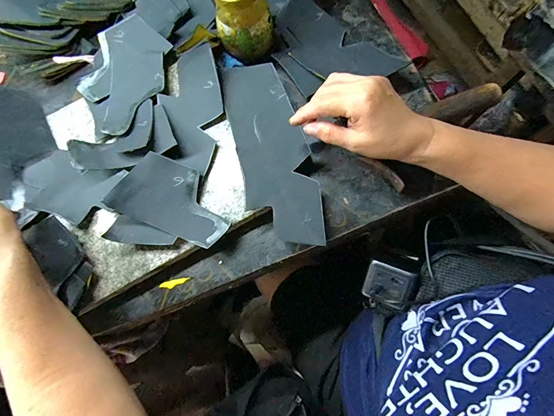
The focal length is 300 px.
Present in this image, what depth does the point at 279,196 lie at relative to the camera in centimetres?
33.4

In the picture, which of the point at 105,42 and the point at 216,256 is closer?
the point at 216,256

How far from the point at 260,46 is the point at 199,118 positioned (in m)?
0.13

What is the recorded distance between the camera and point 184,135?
37.2 cm

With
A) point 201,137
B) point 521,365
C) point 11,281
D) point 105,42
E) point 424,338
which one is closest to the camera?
point 521,365

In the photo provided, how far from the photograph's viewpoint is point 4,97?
0.33m

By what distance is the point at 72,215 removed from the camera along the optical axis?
35.6 centimetres

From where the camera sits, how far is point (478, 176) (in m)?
0.30

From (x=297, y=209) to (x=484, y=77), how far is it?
0.98 m

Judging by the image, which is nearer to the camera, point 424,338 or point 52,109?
point 424,338

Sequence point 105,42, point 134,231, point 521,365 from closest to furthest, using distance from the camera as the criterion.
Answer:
point 521,365 < point 134,231 < point 105,42

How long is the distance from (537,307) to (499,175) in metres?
0.13

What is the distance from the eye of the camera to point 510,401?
7.53 inches

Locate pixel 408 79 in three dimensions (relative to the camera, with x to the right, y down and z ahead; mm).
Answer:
(170, -166, 382)

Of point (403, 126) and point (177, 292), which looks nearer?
point (403, 126)

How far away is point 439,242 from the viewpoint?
0.38m

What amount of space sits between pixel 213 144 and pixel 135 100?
4.98 inches

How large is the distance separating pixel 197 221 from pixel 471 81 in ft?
3.58

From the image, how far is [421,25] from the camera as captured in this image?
1093 millimetres

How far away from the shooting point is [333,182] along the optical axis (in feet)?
1.17

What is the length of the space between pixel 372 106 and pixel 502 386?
0.24 meters

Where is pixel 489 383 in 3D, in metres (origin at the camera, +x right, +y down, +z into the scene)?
(0.151, 0.125, 0.210)

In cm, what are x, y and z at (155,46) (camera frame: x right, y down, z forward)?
(-16.5, -22.1, 40.4)
